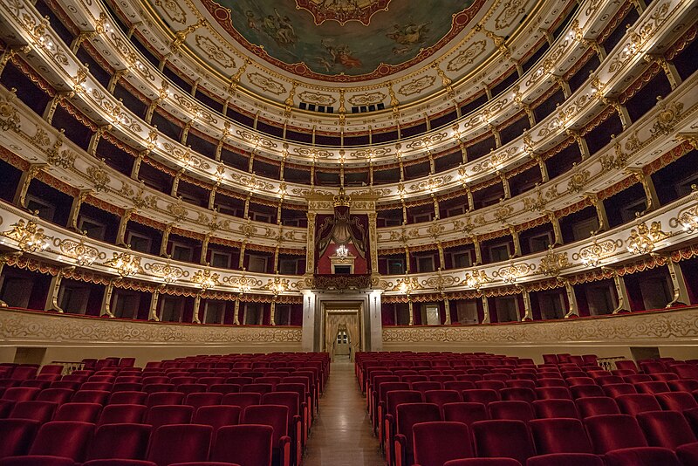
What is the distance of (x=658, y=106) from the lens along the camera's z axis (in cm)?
849

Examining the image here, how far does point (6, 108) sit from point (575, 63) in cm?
1908

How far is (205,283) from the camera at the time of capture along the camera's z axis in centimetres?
1459

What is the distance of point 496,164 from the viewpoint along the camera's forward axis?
1557 centimetres

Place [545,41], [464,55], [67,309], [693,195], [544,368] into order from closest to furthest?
[544,368], [693,195], [67,309], [545,41], [464,55]

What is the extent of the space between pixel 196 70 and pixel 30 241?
40.9 ft

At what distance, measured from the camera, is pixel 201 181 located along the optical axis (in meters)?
16.0

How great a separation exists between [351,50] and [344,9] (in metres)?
2.28

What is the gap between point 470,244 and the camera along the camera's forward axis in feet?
55.2

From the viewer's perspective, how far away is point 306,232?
1828 cm

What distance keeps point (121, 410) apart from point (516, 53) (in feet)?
65.9

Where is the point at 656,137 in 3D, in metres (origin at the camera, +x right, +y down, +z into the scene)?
(8.63, -2.68, 8.71)

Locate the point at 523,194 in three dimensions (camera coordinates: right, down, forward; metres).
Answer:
(7.88, -1.76, 14.05)

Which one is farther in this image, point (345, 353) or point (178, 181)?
point (345, 353)

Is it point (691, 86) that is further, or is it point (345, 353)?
point (345, 353)

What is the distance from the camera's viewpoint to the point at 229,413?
3.18 m

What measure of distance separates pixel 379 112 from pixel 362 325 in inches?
542

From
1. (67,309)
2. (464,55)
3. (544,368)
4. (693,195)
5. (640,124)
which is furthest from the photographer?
(464,55)

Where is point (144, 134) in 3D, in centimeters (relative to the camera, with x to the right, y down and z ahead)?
(-885, -425, 1343)

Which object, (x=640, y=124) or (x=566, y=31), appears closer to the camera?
(x=640, y=124)

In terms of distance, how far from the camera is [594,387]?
3.93m

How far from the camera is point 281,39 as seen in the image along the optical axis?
17906mm

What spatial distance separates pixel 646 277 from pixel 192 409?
530 inches
